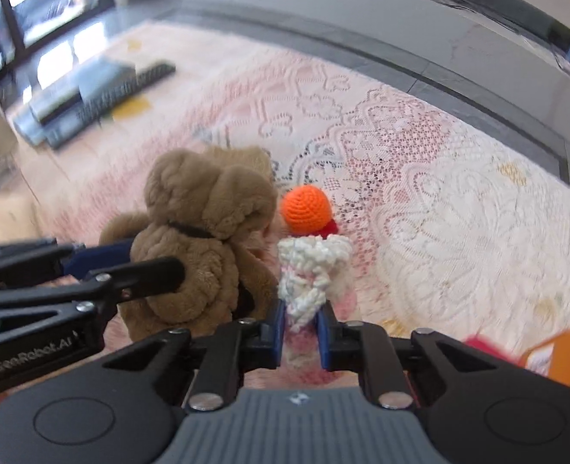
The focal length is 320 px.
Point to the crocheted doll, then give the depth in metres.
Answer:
(309,273), 0.130 metres

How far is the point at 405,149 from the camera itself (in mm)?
343

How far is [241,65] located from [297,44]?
1.116 m

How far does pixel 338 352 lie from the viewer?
86 mm

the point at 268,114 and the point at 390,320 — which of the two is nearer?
the point at 390,320

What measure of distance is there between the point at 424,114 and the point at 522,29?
144.6 cm

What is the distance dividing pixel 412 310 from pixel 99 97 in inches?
18.97

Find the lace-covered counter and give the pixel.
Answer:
[436, 208]

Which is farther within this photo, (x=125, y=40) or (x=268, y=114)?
(x=125, y=40)

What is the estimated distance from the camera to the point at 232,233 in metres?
0.181

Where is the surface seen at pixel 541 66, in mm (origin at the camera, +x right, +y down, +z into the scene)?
(1108, -730, 939)

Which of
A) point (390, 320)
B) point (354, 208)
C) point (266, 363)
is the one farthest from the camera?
point (354, 208)

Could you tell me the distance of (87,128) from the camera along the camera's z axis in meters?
0.368

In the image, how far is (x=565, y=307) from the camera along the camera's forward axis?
0.755 ft

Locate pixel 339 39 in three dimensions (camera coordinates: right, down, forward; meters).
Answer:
(0.256, -0.948, 1.379)

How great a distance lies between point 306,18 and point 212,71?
145.1 centimetres

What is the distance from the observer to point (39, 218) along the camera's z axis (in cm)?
28.5

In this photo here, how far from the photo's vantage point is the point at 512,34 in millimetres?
995

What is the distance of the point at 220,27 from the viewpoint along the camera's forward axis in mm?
1485
